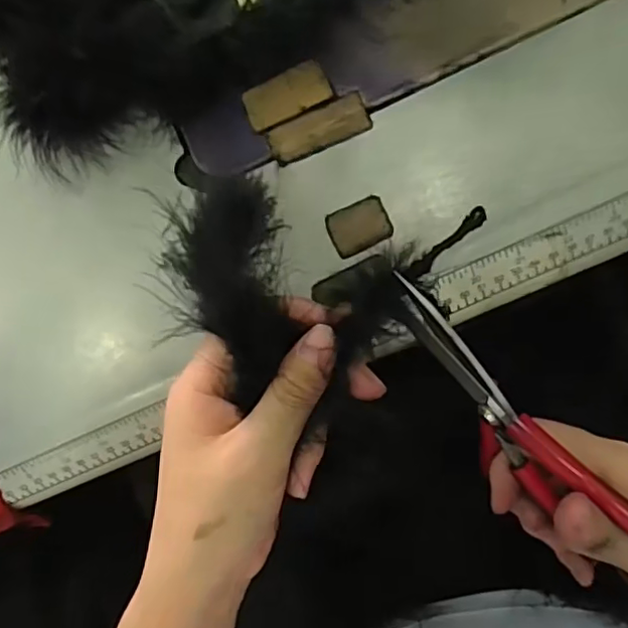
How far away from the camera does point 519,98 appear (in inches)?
12.67

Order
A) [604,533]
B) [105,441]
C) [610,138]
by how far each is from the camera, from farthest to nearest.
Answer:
[105,441] → [610,138] → [604,533]

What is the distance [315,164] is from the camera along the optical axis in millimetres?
332

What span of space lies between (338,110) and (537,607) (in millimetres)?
325

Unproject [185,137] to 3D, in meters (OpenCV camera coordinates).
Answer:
(-0.072, -0.098, 0.347)

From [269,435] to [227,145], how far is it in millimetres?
184

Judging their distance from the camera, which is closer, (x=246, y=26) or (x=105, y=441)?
(x=246, y=26)

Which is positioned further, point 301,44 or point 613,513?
point 301,44

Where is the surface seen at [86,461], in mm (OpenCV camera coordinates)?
(-134, 87, 353)

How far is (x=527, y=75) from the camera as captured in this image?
322 mm

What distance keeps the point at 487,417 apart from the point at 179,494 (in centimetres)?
13.2

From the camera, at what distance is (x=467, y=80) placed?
326 millimetres

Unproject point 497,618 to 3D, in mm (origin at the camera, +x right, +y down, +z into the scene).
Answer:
(116, 191, 368)

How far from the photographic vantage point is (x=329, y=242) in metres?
0.324

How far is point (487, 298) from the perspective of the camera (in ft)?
1.082

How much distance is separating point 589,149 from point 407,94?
0.322 feet

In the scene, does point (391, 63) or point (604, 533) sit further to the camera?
point (391, 63)

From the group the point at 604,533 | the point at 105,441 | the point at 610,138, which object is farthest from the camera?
the point at 105,441

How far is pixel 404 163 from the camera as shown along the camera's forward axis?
0.326 meters

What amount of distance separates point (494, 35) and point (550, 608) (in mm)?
338

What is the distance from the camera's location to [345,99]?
13.28 inches

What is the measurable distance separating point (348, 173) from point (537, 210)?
100 mm

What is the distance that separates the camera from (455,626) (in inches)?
14.59
